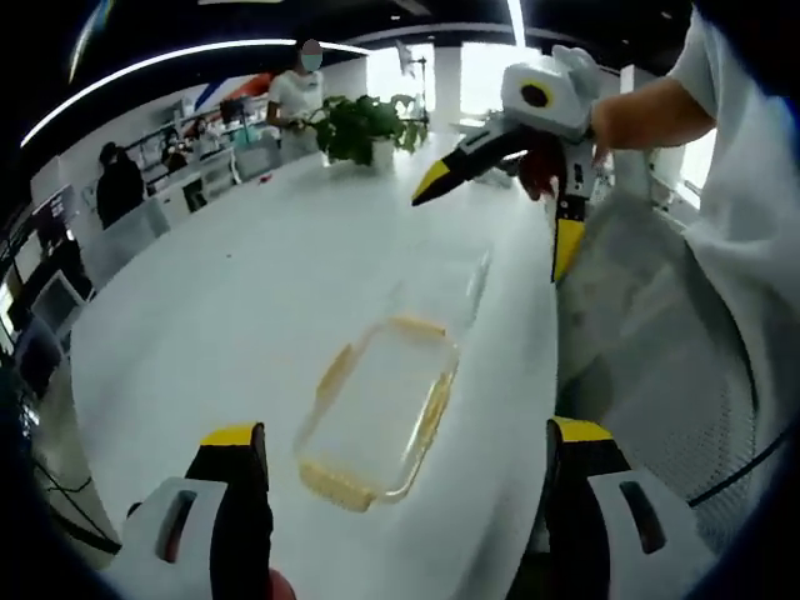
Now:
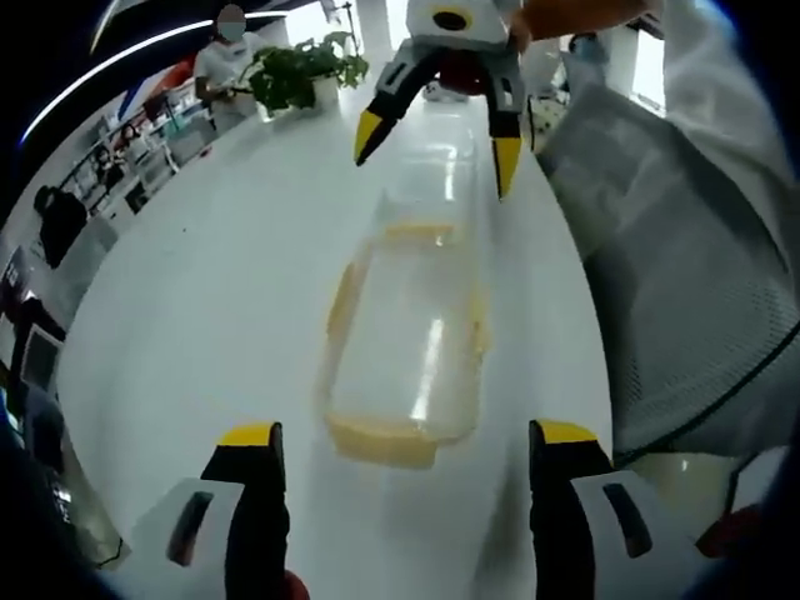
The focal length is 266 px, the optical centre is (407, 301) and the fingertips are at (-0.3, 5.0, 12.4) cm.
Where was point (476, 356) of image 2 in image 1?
[422, 444]
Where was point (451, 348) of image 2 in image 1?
[410, 430]
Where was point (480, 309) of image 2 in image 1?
[438, 409]
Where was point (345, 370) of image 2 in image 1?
[324, 424]
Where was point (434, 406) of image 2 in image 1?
[381, 469]
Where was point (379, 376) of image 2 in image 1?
[348, 436]
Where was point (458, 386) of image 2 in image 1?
[405, 459]
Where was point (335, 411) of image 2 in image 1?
[307, 452]
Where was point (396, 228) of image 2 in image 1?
[399, 319]
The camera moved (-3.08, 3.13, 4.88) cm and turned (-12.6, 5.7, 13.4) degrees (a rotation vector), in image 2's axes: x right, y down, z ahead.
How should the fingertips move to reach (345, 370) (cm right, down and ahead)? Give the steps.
Same point in image 1: (324, 424)
Lens distortion: too large to triangulate
Depth by eye ≈ 18.4 cm
Right of the camera ≈ -4.4 cm
Down from the camera ≈ 5.0 cm
Offset = (right, down, depth) - fingertips = (-4.4, 5.0, 18.4) - (-0.3, 5.0, 12.4) = (-4.1, 0.0, 6.0) cm
Is that point where the fingertips would close? no
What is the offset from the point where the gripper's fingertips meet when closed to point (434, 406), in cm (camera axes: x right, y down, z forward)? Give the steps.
Same point in image 1: (381, 469)
Lens distortion: large, but it has little effect on this depth
With the camera's turn undone = (381, 469) rotated by (12.6, -5.7, -13.4) degrees = (388, 402)
Disparity in x = 388 - 434 = -46 px
Pixels from centre = 388 - 407 = -19 px
Depth = (focal length · move right - pixels from centre · move ahead) / disparity = (266 · (-3.08) - (-19) · 4.88) / (-46) = (-819.28 - (-92.72)) / (-46) = -726.56 / (-46) = 15.8 cm
Right of the camera ≈ 1.7 cm
Down from the camera ≈ 6.7 cm
Offset = (right, down, depth) - fingertips = (1.7, 6.7, 15.8) - (-0.3, 5.0, 12.4) = (2.0, 1.7, 3.4) cm
Is that point where the fingertips would close? no
